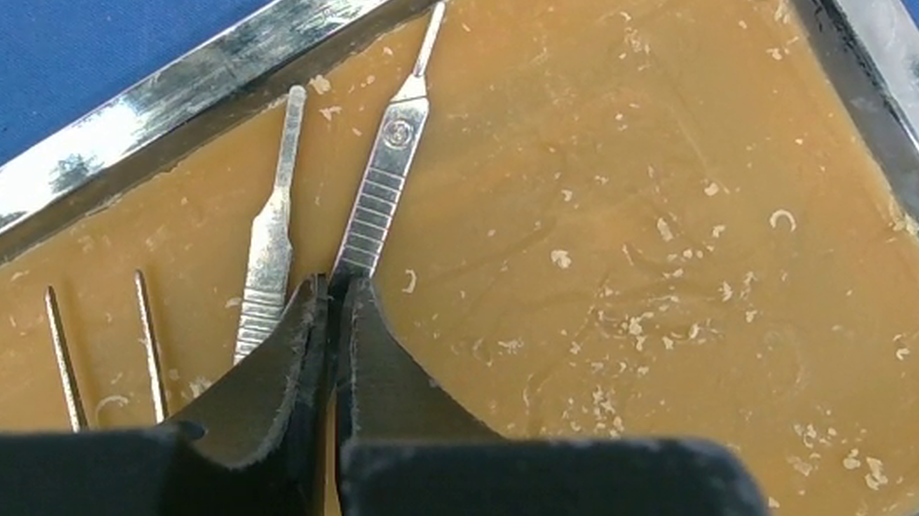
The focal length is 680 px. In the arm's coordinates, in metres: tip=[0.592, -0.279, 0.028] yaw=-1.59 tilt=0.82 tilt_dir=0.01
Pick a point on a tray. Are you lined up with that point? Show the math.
Tray: pixel (871, 49)
Spot straight below the gripper: (345, 280)
Gap right in the image: about 0.114 m
Gap up in the image: about 0.052 m
Image right, in the arm's axes = (cos(yaw), sin(yaw)) = (cos(-1.59), sin(-1.59)) = (-0.019, -1.000)
Image up, in the arm's axes = (-sin(yaw), cos(yaw)) = (1.000, -0.019)
Move = gap right * image right + gap up * image up = 0.114 * (-0.019, -1.000) + 0.052 * (1.000, -0.019) = (0.050, -0.115) m
Target = tip + move = (0.592, -0.279) + (0.050, -0.115) = (0.642, -0.394) m
Distance to move = sqrt(0.050^2 + (-0.115)^2) = 0.125 m
Lined up (within 0.02 m)? 0.125 >= 0.02, so no
